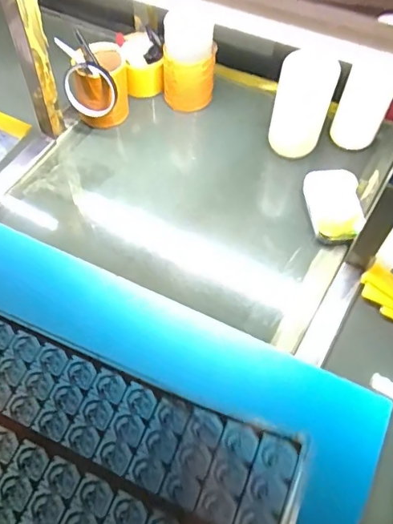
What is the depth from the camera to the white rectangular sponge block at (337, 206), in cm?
67.0
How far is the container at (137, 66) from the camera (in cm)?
82.9
